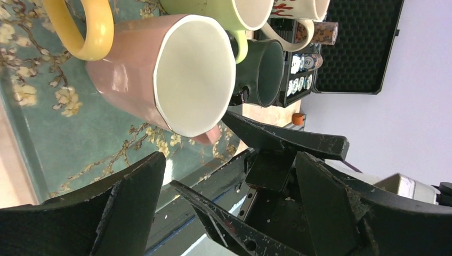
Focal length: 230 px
Q: The teal floral tray at column 82, row 140 would fall on which page of a book spread, left or right, if the image is printed mirrored?
A: right
Q: One statement says the teal floral tray at column 82, row 140 is right of the image centre; another says it is left. Which should be rejected, the first or the second?
A: the first
Q: Suppose a sheet of paper hides the photo's left half. Would most of the yellow mug at column 88, row 49 be hidden?
A: yes
Q: In a list sorted by decreasing x-coordinate, would an object exactly at the image centre come after or before the yellow mug at column 88, row 49?
A: before
